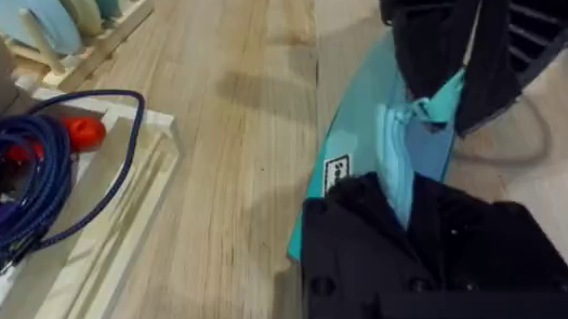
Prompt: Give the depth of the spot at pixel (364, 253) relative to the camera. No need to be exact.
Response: Roughly 12 cm.

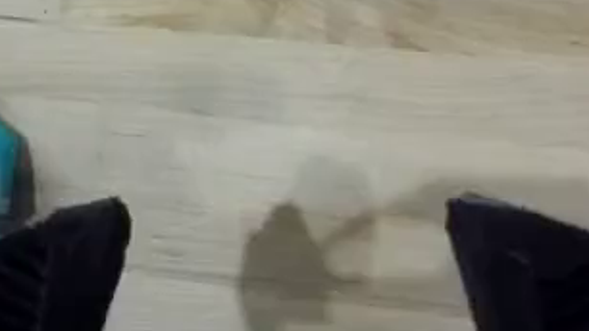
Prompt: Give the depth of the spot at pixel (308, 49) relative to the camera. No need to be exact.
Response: Roughly 38 cm.

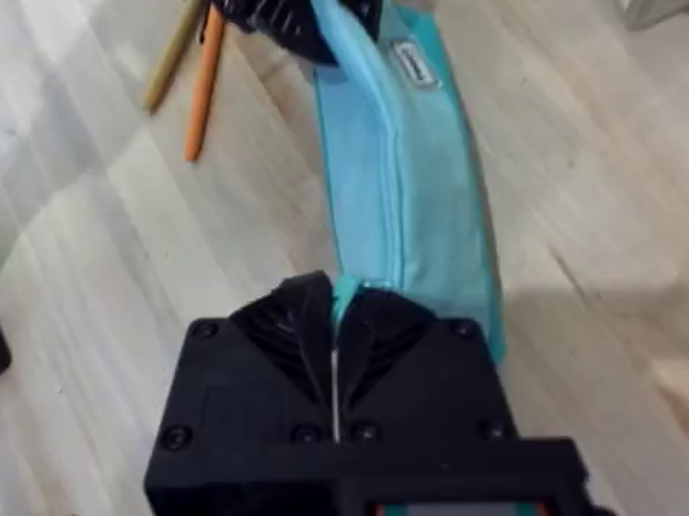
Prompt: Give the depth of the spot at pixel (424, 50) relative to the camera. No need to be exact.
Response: Roughly 29 cm.

